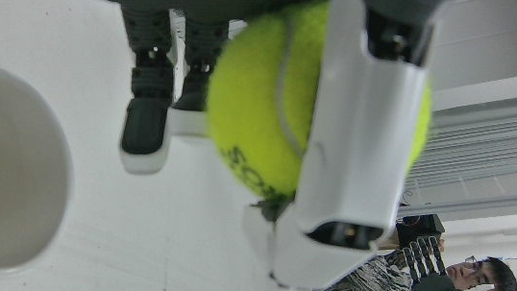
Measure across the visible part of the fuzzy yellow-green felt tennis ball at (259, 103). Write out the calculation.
Real size ~ 4.4 cm
Opposite edges: (246, 185), (275, 14)
Size in pixels = sqrt((275 - 246)**2 + (185 - 14)**2) = 173 px
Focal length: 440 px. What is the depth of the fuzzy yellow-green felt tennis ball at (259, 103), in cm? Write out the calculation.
Distance from the camera = focal length * real size / size in pixels = 440 * 4.4 / 173 = 11.2 cm
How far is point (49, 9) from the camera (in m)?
0.398
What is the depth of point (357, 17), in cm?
8.4
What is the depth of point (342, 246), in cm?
9.7
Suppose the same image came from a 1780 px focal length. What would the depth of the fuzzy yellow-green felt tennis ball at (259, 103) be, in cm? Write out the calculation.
Distance from the camera = focal length * real size / size in pixels = 1780 * 4.4 / 173 = 45.3 cm
